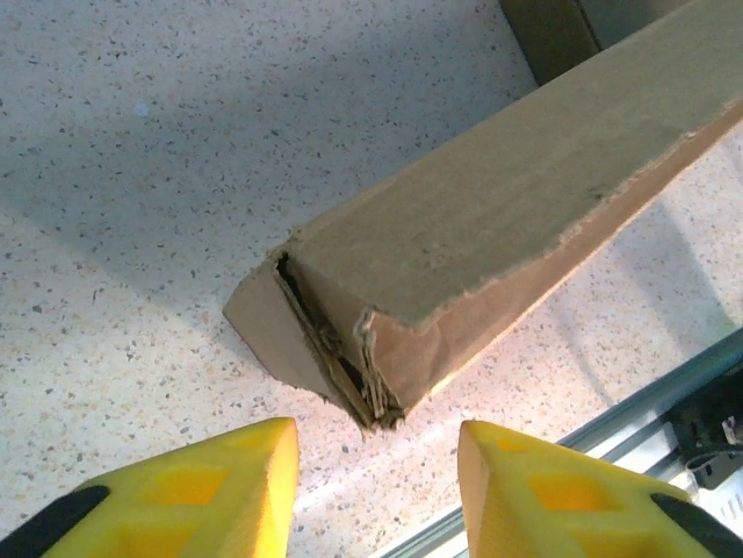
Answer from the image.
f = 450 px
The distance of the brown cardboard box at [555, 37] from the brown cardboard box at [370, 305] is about 13 in.
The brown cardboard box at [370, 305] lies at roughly 3 in from the camera.
